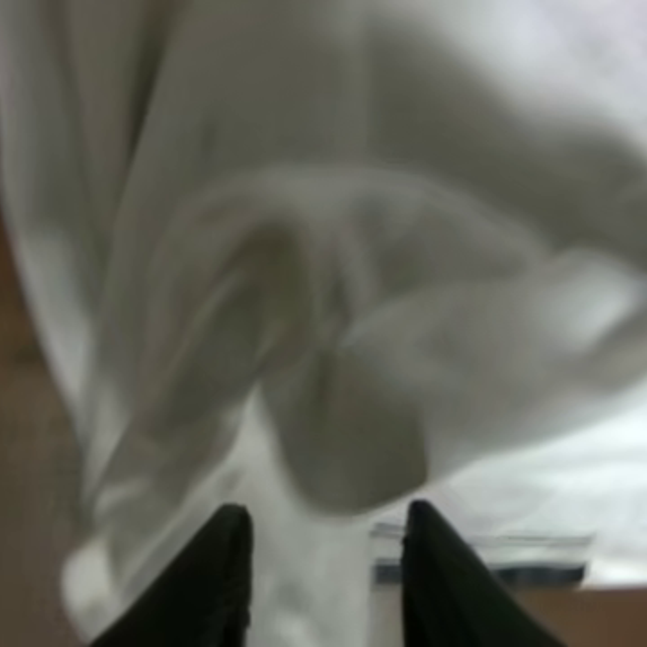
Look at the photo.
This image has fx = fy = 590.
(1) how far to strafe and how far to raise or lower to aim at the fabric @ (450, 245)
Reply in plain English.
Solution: To center the fabric @ (450, 245) on the tool axis, the gripper moves 37 millimeters to the right and 23 millimeters up.
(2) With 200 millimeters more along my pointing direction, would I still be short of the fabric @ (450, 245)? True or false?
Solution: false
